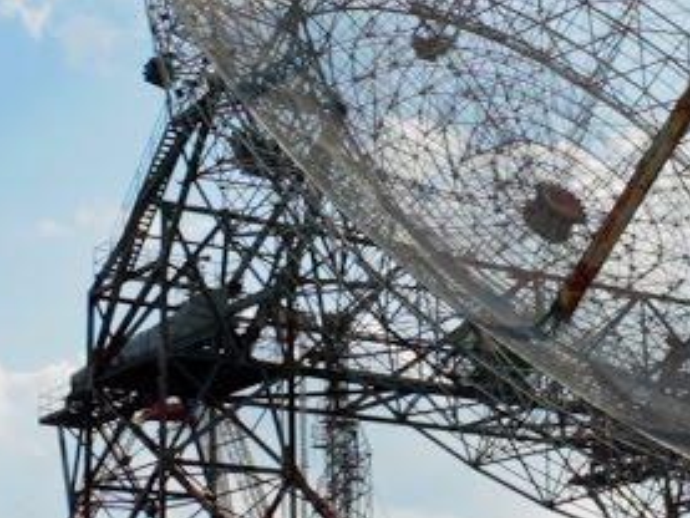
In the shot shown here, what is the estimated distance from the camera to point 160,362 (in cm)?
4004

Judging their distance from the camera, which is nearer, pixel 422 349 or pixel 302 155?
pixel 302 155

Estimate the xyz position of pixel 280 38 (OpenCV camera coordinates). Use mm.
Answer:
(-1194, -4055, 30480)

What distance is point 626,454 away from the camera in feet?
114

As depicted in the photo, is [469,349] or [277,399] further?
[277,399]

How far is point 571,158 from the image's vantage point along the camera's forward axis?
112ft

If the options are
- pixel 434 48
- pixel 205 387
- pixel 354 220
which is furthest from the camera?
pixel 205 387

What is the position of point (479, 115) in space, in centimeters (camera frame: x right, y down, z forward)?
(273, -291, 3351)

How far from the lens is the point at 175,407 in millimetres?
42068

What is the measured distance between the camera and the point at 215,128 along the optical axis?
3453cm

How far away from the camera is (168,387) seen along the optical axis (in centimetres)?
4072

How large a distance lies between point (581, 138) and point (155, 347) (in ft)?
41.5

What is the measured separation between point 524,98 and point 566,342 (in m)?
7.83

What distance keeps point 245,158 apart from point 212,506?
852cm

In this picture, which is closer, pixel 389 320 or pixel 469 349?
pixel 469 349

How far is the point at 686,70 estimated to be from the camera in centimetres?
3451

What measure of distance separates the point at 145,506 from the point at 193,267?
5.79 meters

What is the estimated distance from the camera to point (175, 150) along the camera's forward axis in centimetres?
4068

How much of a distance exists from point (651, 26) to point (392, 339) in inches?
345

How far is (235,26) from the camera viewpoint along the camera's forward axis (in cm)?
3022

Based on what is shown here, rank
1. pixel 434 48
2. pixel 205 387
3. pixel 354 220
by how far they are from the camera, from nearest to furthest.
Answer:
pixel 354 220 < pixel 434 48 < pixel 205 387

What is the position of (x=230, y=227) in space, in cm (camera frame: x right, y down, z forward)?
(-273, -75, 3993)

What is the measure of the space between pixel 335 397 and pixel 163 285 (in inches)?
199
